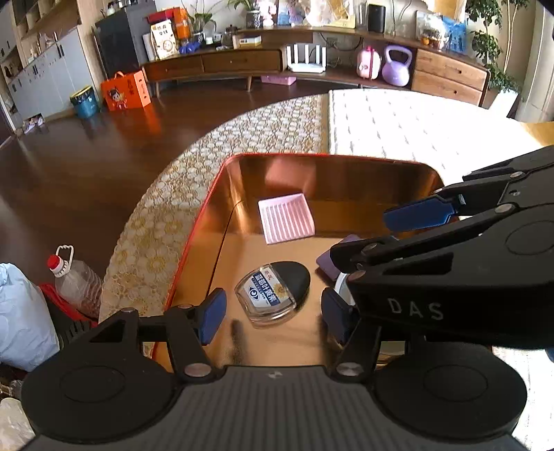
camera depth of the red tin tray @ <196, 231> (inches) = 6.5
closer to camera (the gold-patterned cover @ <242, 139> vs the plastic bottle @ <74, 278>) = gold-patterned cover
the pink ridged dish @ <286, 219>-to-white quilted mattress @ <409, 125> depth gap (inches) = 5.1
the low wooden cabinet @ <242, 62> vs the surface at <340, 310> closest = surface at <340, 310>
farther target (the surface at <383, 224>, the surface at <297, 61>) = surface at <297, 61>
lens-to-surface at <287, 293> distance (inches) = 6.8
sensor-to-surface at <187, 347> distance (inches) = 2.8
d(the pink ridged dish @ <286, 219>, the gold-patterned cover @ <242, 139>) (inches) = 7.1
